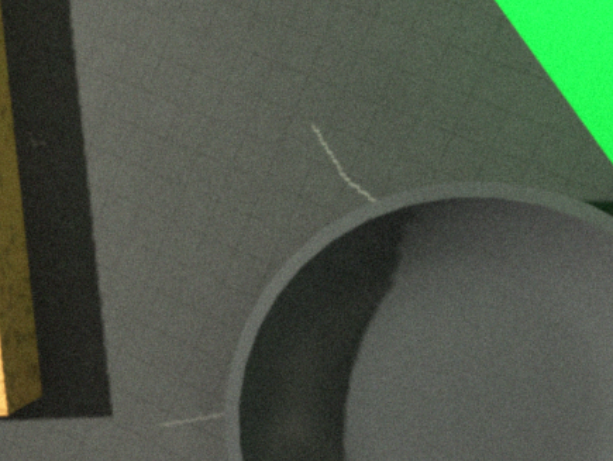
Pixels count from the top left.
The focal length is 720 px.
**Question:** I want to know how far pixel x=515, y=268 is from the camera. (Unit: centimetres)
**Answer:** 15.3 centimeters, roughly.

**Question:** Estimate how far from the lens the bowl near x=495, y=402 is. (Unit: centimetres)
**Answer:** 15.8 centimeters.

**Question:** What is the distance between the camera and pixel x=517, y=33? (Unit: centimetres)
**Answer:** Roughly 15.7 centimeters from the viewpoint.

**Question:** How long would a straight line from the bowl near x=495, y=402 to pixel x=206, y=171 be? (Unit: centimetres)
**Answer:** Around 8.2 centimeters, point to point.

**Question:** For this image, determine the depth of pixel x=137, y=186. (Unit: centimetres)
**Answer:** 17.1 centimeters from the camera.

**Question:** What's the distance from my viewpoint to pixel x=554, y=277? (Unit: centimetres)
**Answer:** It's 15.1 centimeters away.

